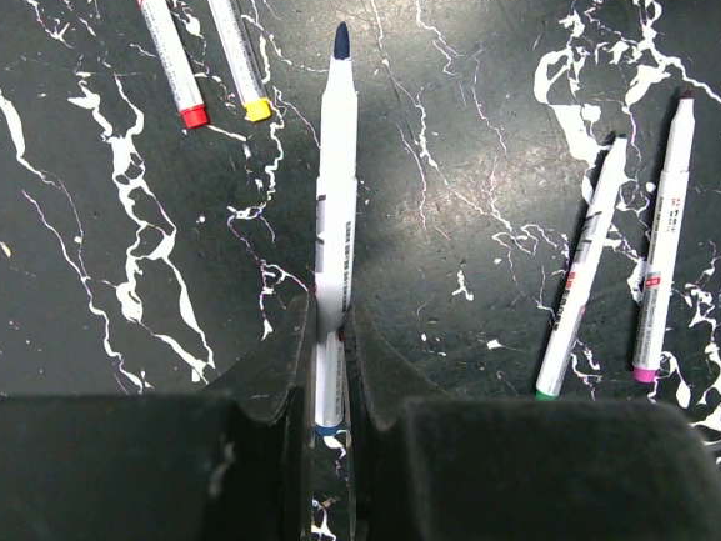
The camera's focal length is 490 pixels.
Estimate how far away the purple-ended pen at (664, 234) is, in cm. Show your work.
Actual span ≈ 12.9 cm
Edge pixels: (642, 381), (686, 93)
Span in pixels = sqrt((686 - 642)^2 + (381 - 93)^2) = 291 px
Distance from the camera = focal length * actual span / span in pixels = 490 * 12.9 / 291 = 21.7 cm
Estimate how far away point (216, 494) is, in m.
0.034
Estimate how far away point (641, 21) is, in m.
0.192
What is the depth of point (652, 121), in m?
0.203
